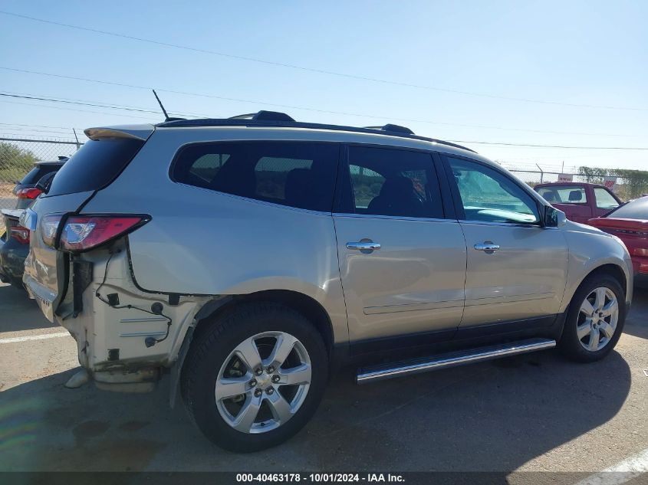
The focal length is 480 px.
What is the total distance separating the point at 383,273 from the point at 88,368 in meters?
1.78

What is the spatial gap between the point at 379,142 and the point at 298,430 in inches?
78.6

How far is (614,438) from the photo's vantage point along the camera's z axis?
3154 millimetres

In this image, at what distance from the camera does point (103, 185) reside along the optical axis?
261 cm

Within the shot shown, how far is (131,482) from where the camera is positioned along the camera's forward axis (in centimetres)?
256

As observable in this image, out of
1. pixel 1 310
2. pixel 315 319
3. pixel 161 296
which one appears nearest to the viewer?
pixel 161 296

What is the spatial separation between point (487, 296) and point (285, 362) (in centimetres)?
166

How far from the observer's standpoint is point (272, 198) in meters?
2.92

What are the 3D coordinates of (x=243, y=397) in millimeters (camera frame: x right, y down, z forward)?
(-476, 916, 2863)

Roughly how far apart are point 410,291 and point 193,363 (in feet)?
4.86

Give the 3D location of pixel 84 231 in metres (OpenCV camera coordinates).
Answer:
(-1.23, -0.06, 2.48)

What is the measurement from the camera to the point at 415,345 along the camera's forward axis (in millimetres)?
3426

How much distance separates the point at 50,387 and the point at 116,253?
1.88 m

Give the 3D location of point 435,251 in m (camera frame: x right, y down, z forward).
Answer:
(0.77, 0.06, 3.34)

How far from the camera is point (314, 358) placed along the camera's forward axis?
116 inches

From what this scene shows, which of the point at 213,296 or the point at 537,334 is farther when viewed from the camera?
the point at 537,334

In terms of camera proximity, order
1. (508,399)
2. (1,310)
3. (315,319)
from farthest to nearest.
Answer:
(1,310)
(508,399)
(315,319)

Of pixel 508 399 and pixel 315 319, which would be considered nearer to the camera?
pixel 315 319

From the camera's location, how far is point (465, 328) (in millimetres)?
3656

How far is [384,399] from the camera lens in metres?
3.64

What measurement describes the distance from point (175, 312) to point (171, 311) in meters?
0.02

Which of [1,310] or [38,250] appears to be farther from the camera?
[1,310]

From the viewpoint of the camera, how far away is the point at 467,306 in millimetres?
3578
